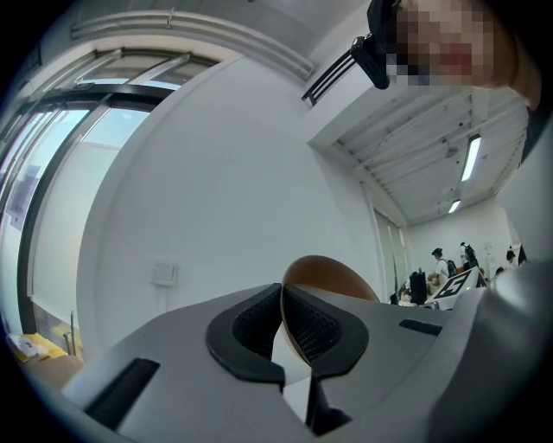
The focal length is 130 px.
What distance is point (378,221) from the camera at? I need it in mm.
About 2325mm.
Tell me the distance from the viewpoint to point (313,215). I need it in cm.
About 85.6cm.
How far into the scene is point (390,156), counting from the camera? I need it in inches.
About 53.2in.
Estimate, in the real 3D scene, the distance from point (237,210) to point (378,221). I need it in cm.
About 284.4cm.
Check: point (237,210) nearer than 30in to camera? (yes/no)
Yes.
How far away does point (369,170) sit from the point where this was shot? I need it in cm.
About 171.3cm.
